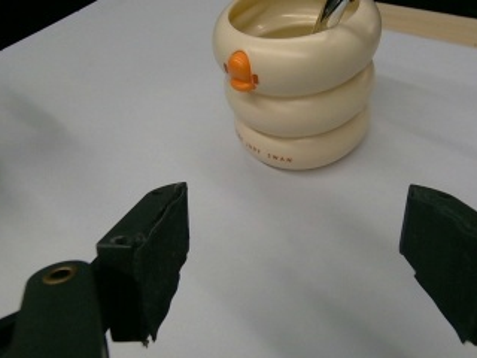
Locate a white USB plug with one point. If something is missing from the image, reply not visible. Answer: not visible
How long is the small orange beak-like knob in cm? If something is missing from the image, reply not visible. Answer: 2.1 cm
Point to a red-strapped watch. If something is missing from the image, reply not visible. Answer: not visible
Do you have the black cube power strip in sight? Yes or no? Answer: no
